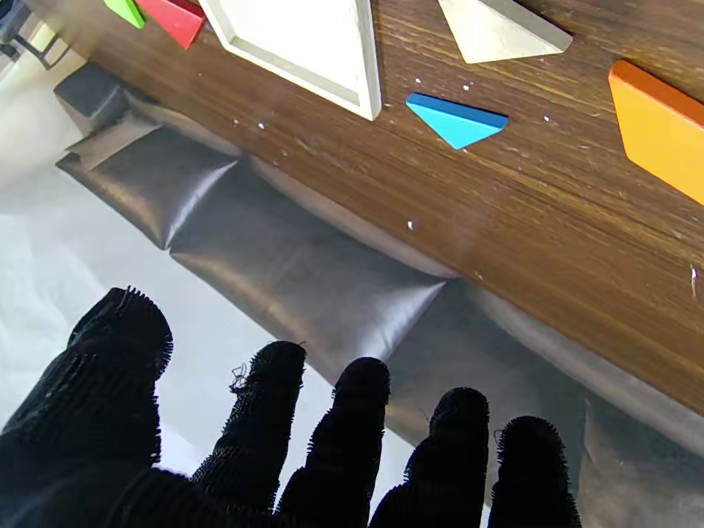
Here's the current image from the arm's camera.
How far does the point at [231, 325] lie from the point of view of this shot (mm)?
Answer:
~581 mm
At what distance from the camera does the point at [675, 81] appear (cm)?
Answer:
~17.4 cm
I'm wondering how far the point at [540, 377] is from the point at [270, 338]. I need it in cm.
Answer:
~34.9 cm
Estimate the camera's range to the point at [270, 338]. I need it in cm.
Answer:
~56.3 cm
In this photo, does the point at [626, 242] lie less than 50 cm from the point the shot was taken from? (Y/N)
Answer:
Y
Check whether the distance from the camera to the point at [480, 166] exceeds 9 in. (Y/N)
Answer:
Y
